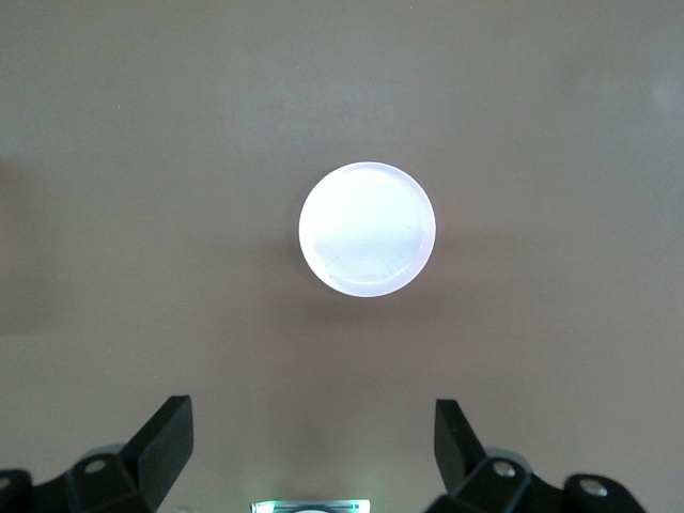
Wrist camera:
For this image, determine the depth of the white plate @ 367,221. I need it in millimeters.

569 mm

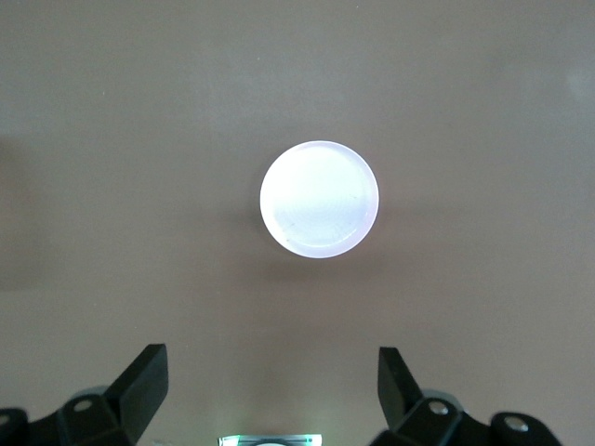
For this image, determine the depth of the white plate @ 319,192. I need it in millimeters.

570 mm

